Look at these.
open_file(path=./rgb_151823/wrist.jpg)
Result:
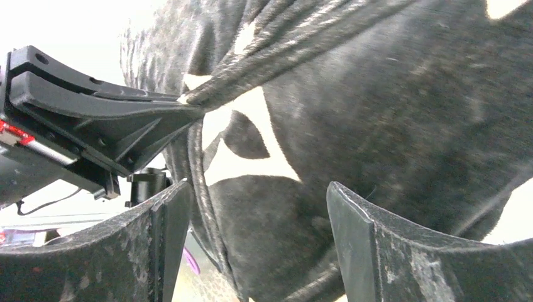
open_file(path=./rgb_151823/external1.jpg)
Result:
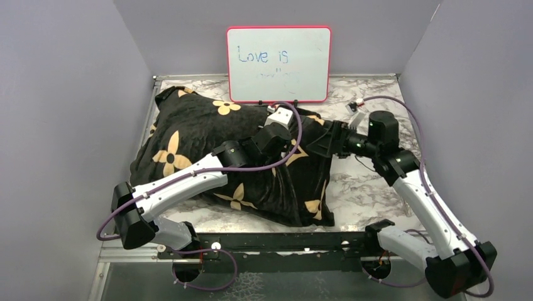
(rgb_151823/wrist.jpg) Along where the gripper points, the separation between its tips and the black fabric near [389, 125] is 3 cm.
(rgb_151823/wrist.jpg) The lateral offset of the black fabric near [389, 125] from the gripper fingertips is 8 cm right.
